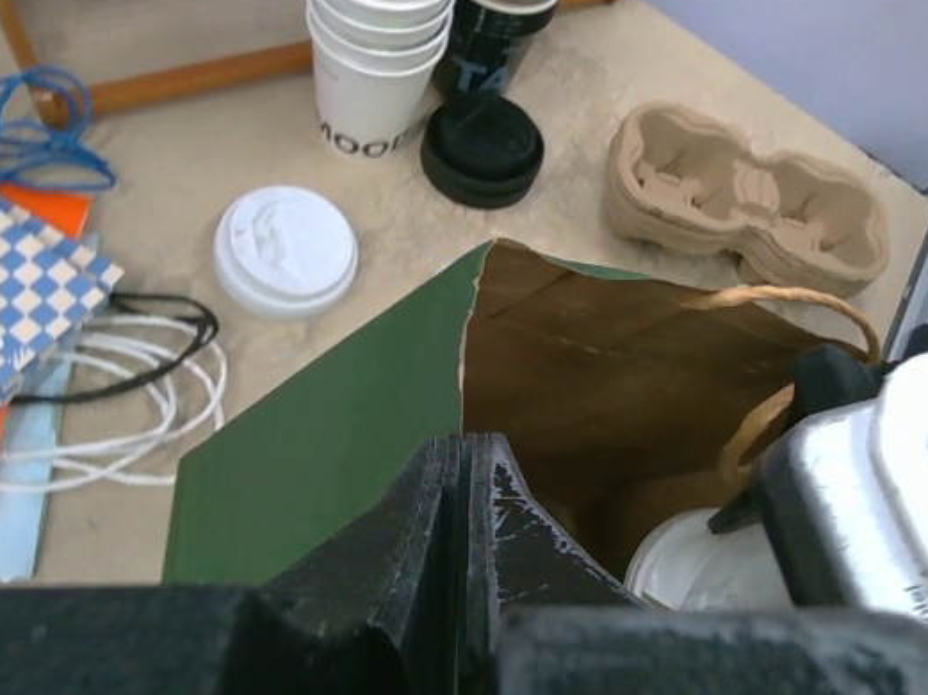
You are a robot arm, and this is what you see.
With x increasing toward the image's left edge, which of the white lid @ (282, 248) or the black lid @ (481, 145) has the smaller x?
1. the white lid 2. the black lid
2
Suppose the robot is aiming for the white lid @ (282, 248) but is positioned above the black lid @ (481, 145) by mistake. To fix this, should it move right or left?
1. left 2. right
1
